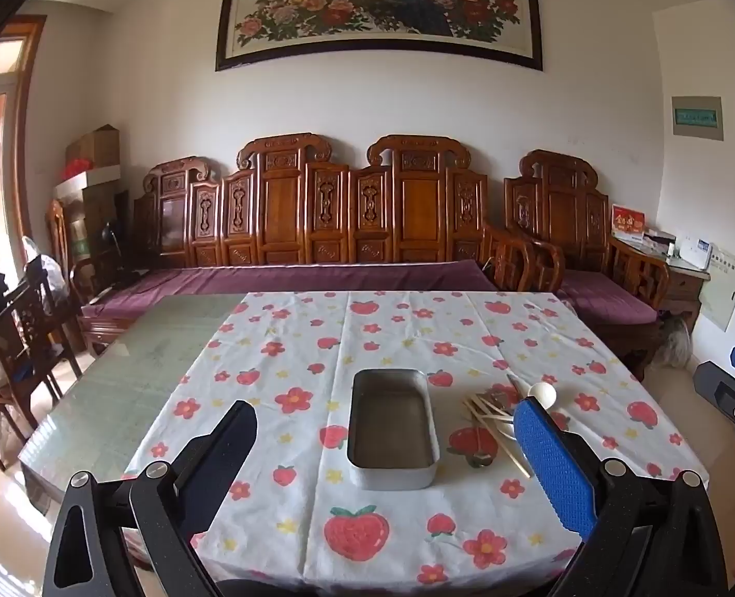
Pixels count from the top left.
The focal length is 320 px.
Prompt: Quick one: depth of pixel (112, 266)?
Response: 1.38 m.

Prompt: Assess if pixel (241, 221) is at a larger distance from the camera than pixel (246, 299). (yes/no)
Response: Yes.

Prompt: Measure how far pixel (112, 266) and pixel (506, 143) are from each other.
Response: 2.27 m.

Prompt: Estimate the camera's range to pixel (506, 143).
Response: 1.43 m.

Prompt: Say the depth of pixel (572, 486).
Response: 0.06 m.

